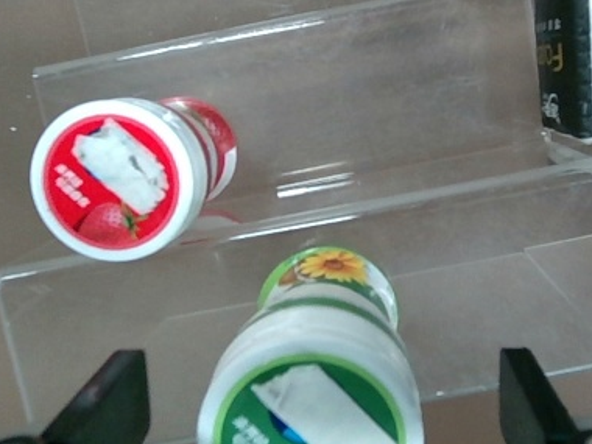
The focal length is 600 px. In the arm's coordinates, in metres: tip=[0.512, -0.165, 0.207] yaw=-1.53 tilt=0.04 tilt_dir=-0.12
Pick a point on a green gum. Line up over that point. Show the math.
Green gum: at (309, 429)
Where the gripper would land: (326, 355)
Offset right in the picture ~ -0.003 m
Offset up in the picture ~ -0.011 m
Picture right, in the arm's axes = (cos(yaw), sin(yaw)) = (cos(-1.53), sin(-1.53)) = (0.041, -0.999)
Picture up, in the arm's axes = (-sin(yaw), cos(yaw)) = (0.999, 0.041)
Move = offset right * picture right + offset up * picture up = -0.003 * (0.041, -0.999) + (-0.011) * (0.999, 0.041) = (-0.011, 0.003) m
New position = tip + move = (0.512, -0.165) + (-0.011, 0.003) = (0.501, -0.162) m
Length of the move = sqrt((-0.011)**2 + 0.003**2) = 0.011 m
Lined up already (within 0.02 m)? 0.011 < 0.02, so yes
